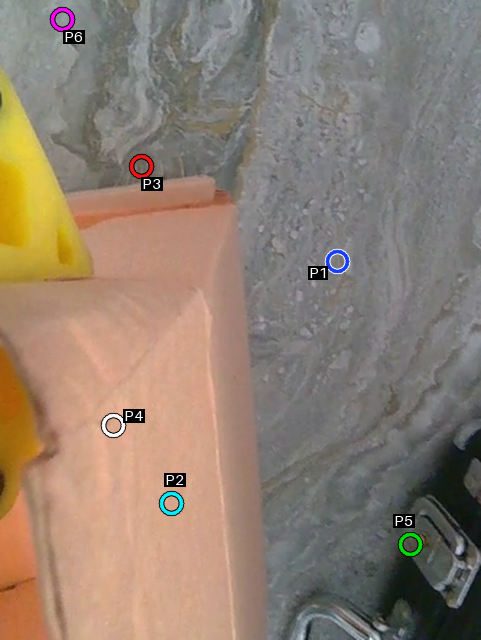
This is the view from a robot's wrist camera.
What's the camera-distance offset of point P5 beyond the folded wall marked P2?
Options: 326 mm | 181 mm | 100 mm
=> 181 mm
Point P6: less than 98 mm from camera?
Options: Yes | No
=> No
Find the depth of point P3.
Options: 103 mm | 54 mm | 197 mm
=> 197 mm
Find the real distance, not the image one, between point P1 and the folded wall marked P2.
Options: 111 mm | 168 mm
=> 168 mm
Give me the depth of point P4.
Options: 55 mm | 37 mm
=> 55 mm
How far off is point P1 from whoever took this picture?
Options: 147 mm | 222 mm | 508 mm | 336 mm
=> 222 mm
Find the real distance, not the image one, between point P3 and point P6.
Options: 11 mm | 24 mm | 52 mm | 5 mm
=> 52 mm
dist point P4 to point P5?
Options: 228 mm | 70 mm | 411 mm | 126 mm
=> 228 mm
